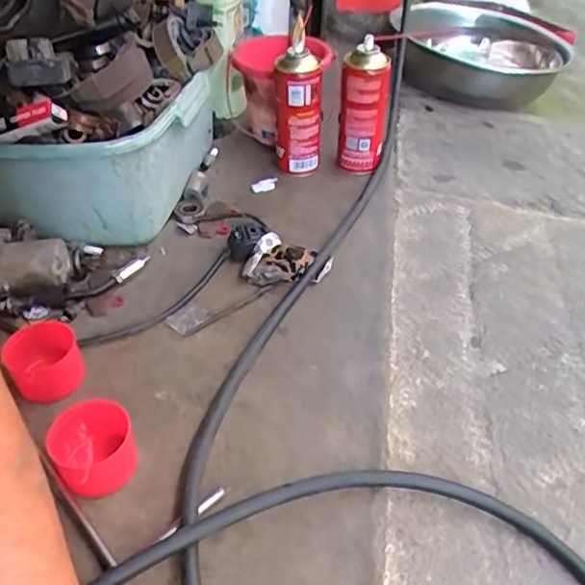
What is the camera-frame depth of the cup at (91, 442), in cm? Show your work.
Edges: (92, 399), (92, 498)
Real span across the line of sight: about 8.5 cm
Span in the image = 498 - 399 = 99 px
Focal length: about 580 px
Distance from the camera = focal length * real span / span in the image = 580 * 8.5 / 99 = 49.8 cm
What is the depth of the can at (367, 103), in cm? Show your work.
Edges: (369, 33), (355, 173)
Real span across the line of sight: about 19.9 cm
Span in the image = sqrt((369 - 355)^2 + (173 - 33)^2) = 141 px
Distance from the camera = focal length * real span / span in the image = 580 * 19.9 / 141 = 81.9 cm
